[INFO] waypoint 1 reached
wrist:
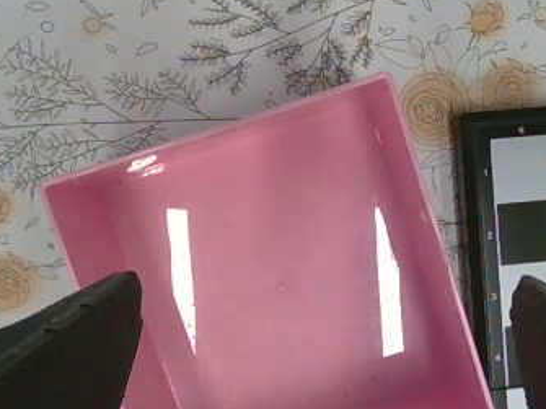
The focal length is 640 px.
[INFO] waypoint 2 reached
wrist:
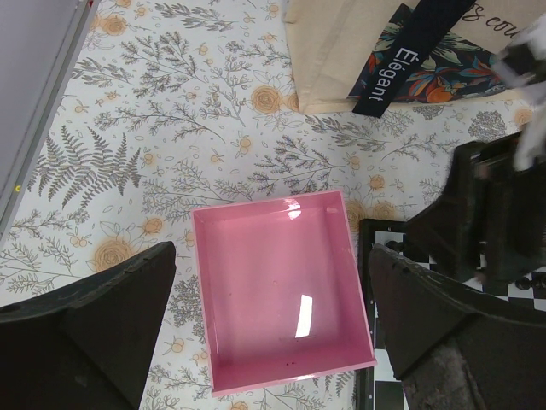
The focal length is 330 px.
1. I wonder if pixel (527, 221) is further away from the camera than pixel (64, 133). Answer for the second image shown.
no
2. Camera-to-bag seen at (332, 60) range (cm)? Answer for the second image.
35.2 centimetres
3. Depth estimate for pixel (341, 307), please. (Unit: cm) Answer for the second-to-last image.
32.9 centimetres
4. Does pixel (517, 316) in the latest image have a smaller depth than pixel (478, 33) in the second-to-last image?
yes
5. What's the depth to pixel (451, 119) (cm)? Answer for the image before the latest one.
32.6 centimetres
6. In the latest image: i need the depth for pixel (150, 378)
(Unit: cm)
34.7 centimetres
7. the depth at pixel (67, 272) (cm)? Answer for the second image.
36.2 centimetres
